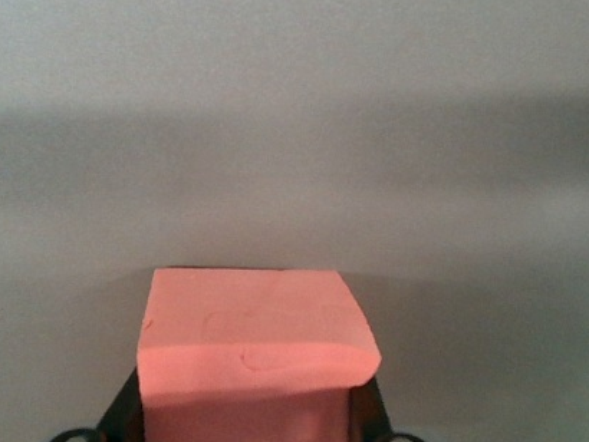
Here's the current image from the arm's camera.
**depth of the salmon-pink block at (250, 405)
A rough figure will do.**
14 cm.

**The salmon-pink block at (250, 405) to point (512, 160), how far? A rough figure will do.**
12 cm.

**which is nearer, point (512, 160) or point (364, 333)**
Point (364, 333).

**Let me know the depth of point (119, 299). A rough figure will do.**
19 cm.

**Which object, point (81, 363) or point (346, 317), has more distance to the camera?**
Point (81, 363).

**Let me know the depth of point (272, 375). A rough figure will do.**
14 cm.

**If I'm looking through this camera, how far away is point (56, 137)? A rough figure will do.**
17 cm.

